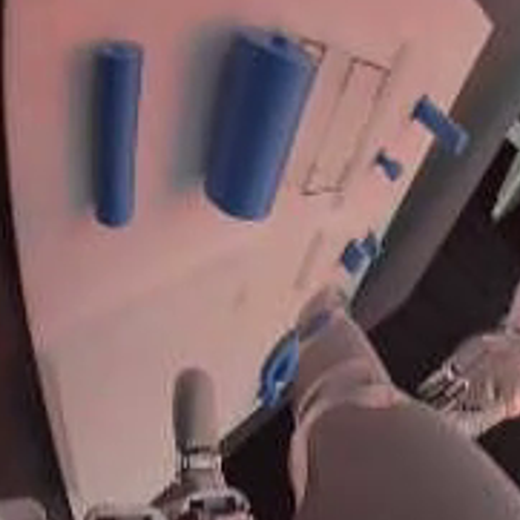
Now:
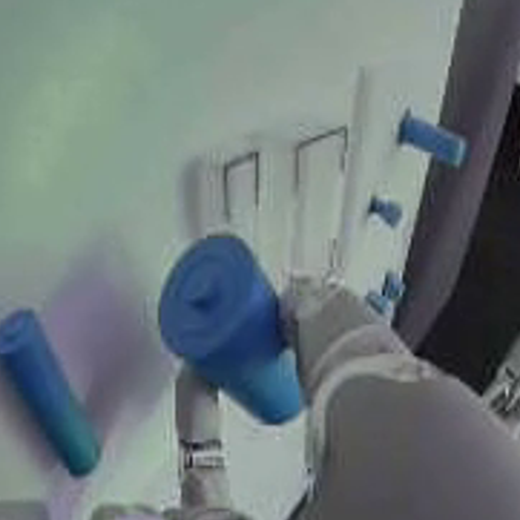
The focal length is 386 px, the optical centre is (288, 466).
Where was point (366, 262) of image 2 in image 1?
[361, 200]
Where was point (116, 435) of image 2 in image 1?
[137, 220]
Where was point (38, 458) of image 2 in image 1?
[74, 192]
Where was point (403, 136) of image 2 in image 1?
[417, 112]
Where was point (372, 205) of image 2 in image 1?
[379, 156]
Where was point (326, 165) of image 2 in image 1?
[362, 90]
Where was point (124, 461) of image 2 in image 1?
[133, 253]
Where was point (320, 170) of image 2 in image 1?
[356, 92]
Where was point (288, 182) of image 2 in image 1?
[337, 83]
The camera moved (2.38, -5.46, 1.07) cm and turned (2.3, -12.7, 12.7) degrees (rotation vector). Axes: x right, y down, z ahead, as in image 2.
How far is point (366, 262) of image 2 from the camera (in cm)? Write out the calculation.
Same point in image 1: (361, 200)
Lens distortion: too large to triangulate
Estimated depth: about 27.1 cm
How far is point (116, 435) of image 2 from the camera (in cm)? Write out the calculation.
Same point in image 1: (137, 220)
Lens distortion: too large to triangulate
Estimated depth: about 14.9 cm
